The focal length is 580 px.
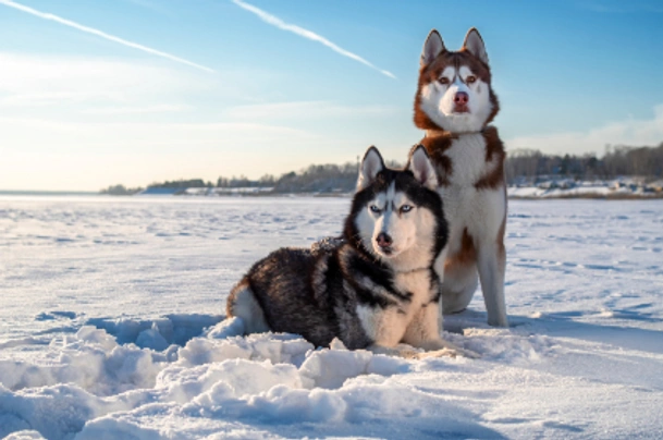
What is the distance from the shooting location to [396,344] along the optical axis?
12.2 ft

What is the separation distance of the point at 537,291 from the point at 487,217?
269 cm

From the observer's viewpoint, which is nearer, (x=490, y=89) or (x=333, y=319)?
(x=333, y=319)

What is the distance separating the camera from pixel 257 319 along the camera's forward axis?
14.5ft

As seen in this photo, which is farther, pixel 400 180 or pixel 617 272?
pixel 617 272

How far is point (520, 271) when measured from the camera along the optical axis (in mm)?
8344

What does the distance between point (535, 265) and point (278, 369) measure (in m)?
7.05

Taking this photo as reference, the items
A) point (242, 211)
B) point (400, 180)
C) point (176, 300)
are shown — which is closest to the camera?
point (400, 180)

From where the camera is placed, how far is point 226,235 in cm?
1421

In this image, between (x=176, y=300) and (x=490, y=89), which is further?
(x=176, y=300)

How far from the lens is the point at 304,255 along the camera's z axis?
448 cm

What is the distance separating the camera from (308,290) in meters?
4.11

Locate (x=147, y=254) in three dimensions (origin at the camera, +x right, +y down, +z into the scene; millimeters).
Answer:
(-3149, 587, 9875)

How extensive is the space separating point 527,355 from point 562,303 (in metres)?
2.63

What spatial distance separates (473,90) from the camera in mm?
4473

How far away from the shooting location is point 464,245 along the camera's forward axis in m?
4.70

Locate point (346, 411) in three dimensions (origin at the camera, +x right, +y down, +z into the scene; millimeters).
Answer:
(63, 793, 2395)

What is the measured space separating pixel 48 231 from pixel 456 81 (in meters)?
13.7

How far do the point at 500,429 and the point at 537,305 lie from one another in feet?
13.0

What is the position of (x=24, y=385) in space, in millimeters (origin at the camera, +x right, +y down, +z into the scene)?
(-1589, 854, 2986)

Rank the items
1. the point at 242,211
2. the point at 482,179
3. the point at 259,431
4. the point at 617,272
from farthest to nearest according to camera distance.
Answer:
the point at 242,211 → the point at 617,272 → the point at 482,179 → the point at 259,431

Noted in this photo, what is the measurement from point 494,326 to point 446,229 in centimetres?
128

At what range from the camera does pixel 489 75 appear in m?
4.67
